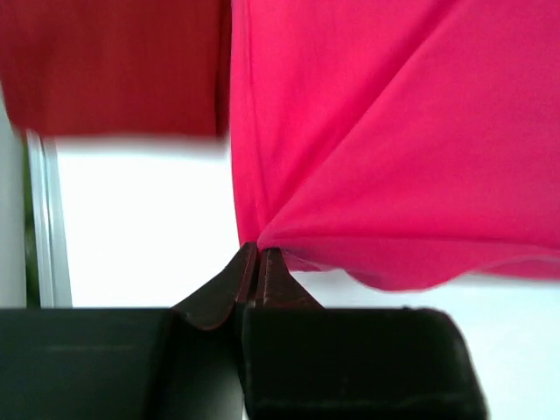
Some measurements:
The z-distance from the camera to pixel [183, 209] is 36.5 centimetres.
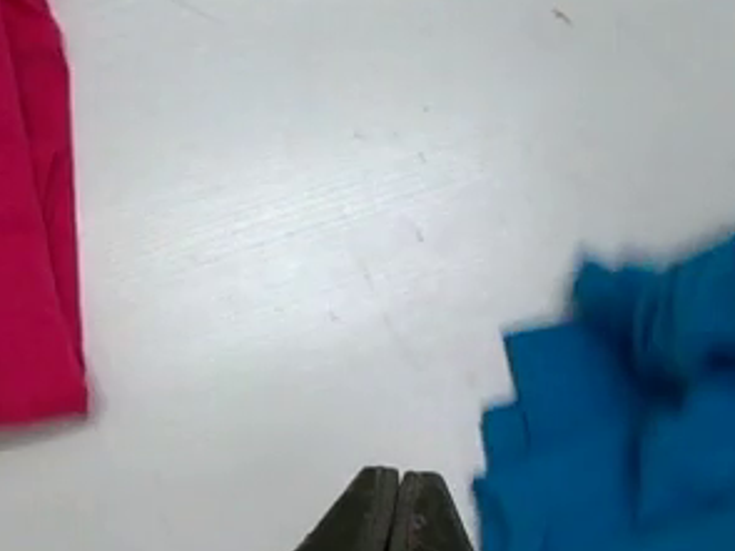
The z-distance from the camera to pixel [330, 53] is 49.9 centimetres.
